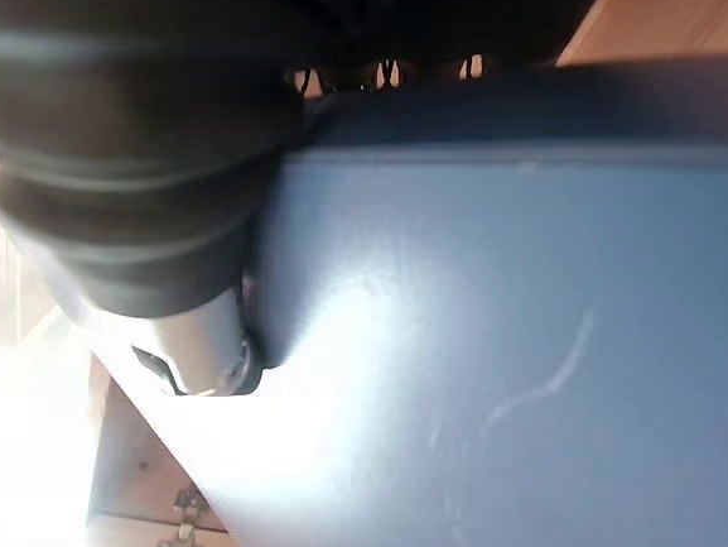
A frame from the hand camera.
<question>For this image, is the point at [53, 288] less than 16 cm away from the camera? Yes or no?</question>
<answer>yes</answer>
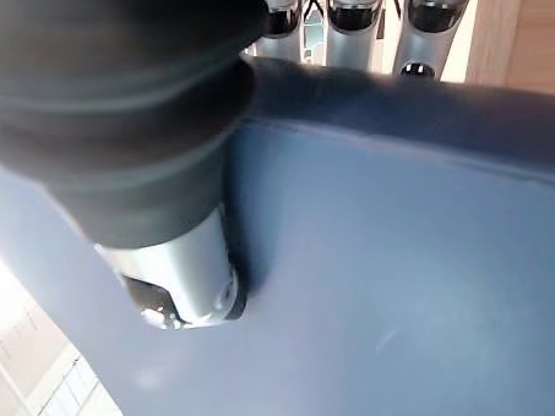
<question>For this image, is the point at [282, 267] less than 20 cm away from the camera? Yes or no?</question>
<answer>yes</answer>
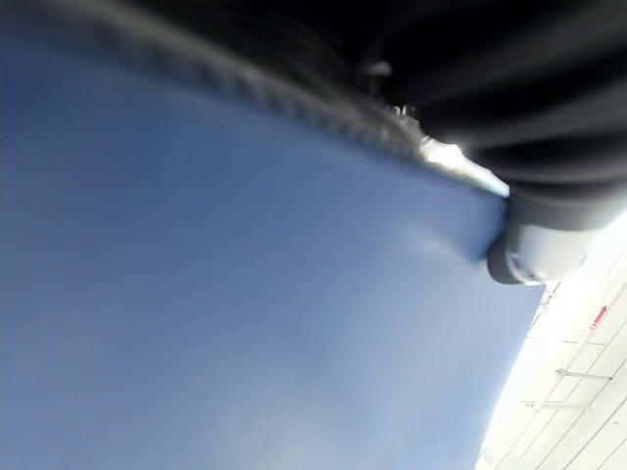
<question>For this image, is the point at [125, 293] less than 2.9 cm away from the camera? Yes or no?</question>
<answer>no</answer>
